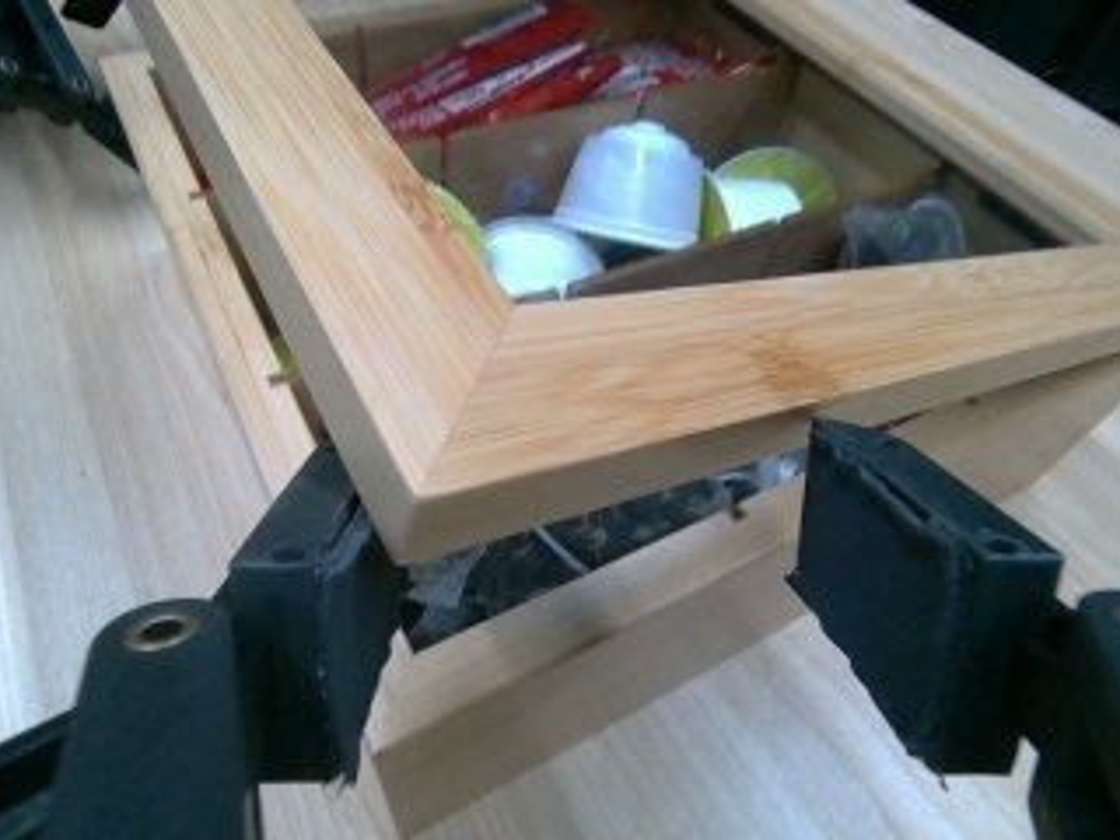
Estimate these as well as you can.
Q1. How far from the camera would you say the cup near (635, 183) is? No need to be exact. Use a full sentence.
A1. The cup near (635, 183) has a depth from the camera of 9 inches.

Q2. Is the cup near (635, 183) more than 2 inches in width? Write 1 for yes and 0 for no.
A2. 0

